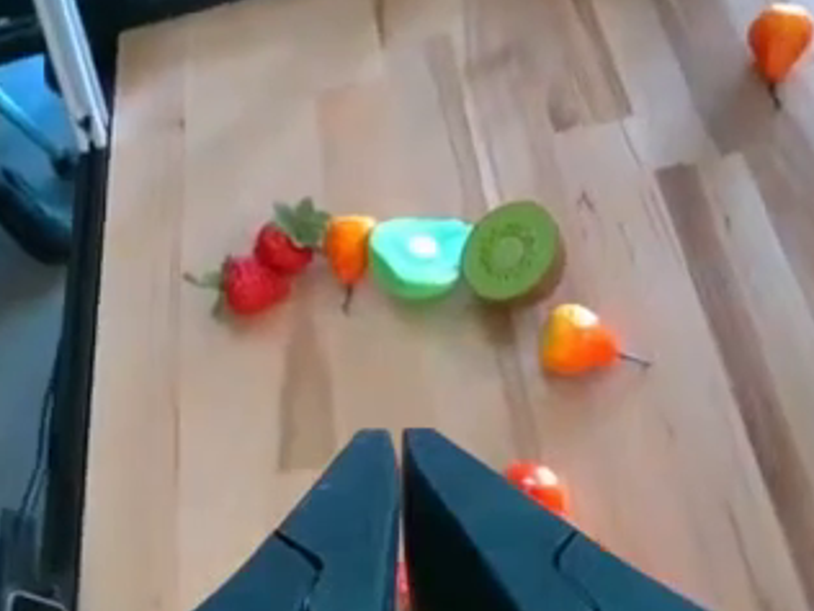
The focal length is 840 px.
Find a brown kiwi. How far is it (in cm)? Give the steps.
Position in the image: (513, 246)
Edges: (464, 252), (565, 252)
Size in the image = 565 - 464 = 101 px
Real size: about 4.7 cm
Distance = focal length * real size / size in the image = 840 * 4.7 / 101 = 39.1 cm
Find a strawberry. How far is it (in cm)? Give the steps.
Position in the image: (251, 284)
Edges: (226, 258), (253, 314)
Size in the image = sqrt((253 - 226)^2 + (314 - 258)^2) = 62 px
Real size: about 3.2 cm
Distance = focal length * real size / size in the image = 840 * 3.2 / 62 = 43.4 cm
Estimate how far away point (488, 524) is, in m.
0.076
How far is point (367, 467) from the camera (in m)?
0.090
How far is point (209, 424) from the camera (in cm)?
42.4
